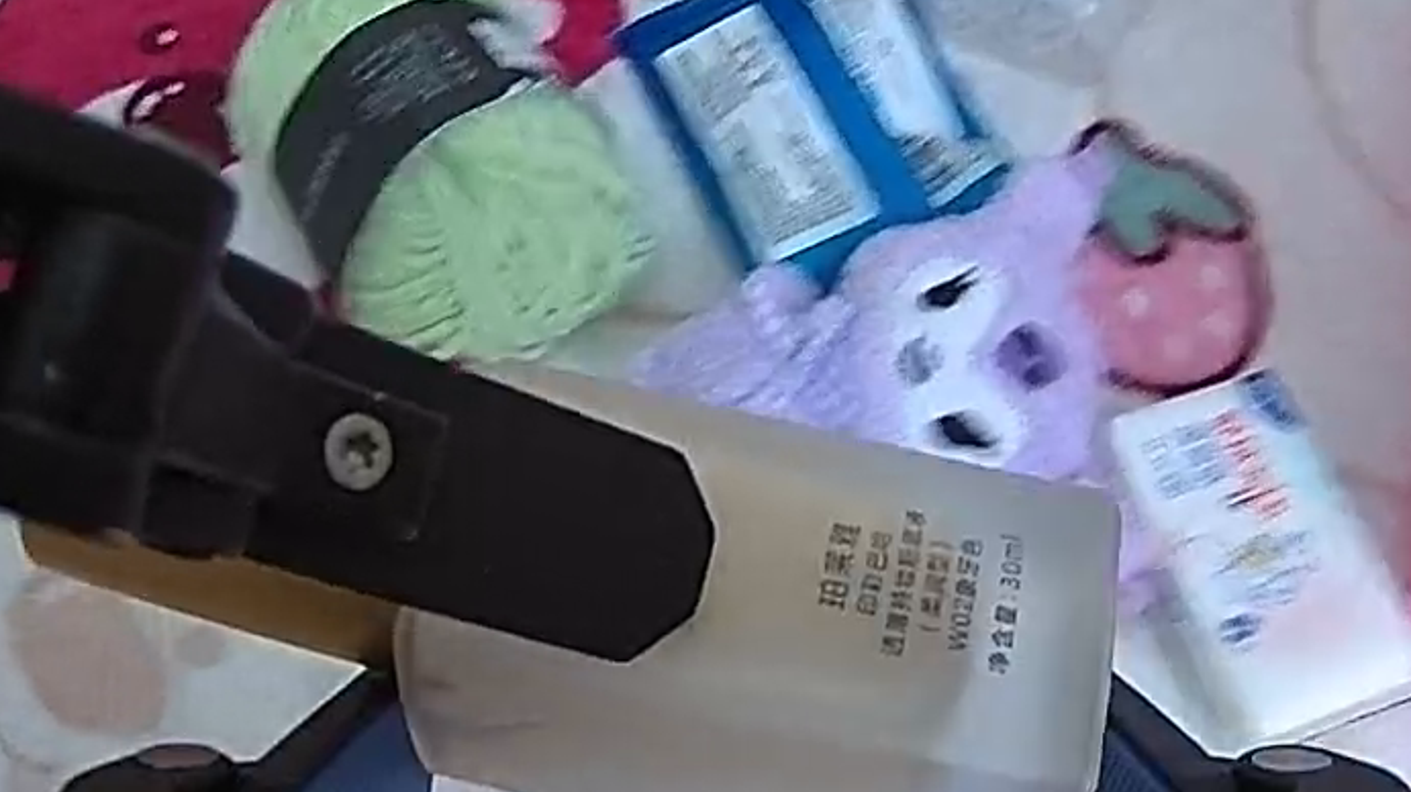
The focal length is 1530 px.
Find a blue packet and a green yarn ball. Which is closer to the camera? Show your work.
Blue packet: at (817, 121), depth: about 37.5 cm
Green yarn ball: at (499, 239), depth: about 33.7 cm
Comparison: 33.7 < 37.5
Closer to the camera: green yarn ball
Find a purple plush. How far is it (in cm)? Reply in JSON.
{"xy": [952, 341], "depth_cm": 31.5}
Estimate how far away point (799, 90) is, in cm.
38.2
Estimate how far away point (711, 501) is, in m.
0.125
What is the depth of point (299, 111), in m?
0.349
